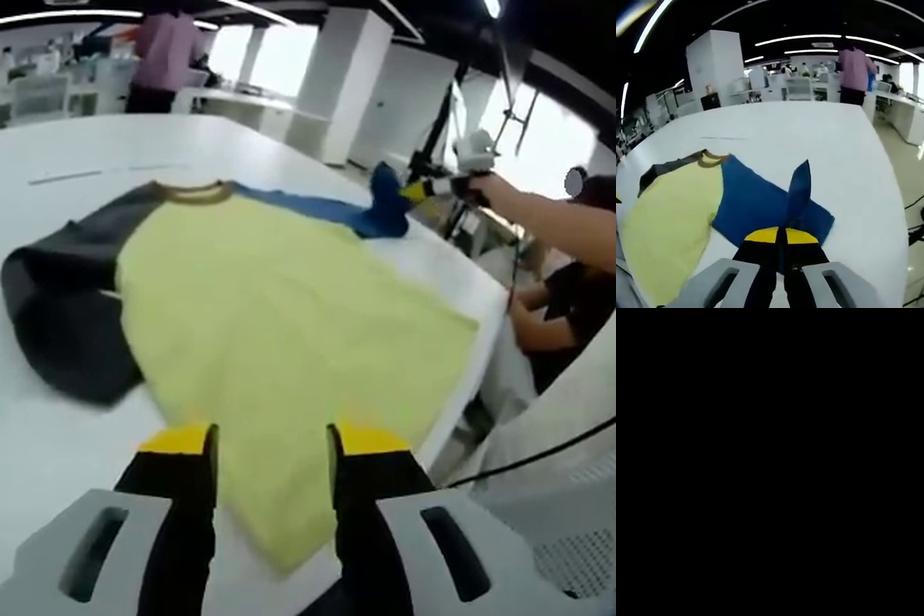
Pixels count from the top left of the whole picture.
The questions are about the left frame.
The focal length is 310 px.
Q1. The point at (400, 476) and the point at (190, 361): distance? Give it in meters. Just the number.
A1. 0.17

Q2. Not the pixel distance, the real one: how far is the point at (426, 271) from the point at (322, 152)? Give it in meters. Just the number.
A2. 3.93

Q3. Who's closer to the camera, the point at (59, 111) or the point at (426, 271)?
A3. point at (426, 271)

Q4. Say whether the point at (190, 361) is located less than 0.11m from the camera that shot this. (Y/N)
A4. N

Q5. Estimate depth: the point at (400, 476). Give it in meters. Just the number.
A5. 0.08

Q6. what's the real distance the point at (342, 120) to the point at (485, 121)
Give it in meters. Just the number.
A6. 2.12

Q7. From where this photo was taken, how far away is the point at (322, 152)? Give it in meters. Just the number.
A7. 3.81

